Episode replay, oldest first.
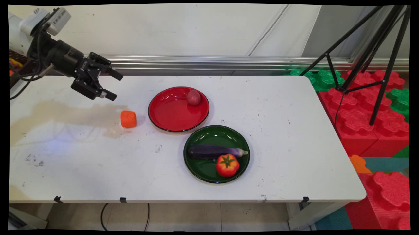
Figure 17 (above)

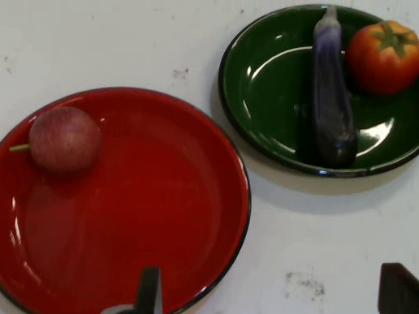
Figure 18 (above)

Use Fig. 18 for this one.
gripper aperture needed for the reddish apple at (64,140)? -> That'd be about 6.6 cm.
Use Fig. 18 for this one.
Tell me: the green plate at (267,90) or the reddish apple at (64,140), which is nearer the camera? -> That would be the reddish apple.
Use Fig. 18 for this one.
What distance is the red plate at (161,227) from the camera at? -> Approximately 45.8 cm.
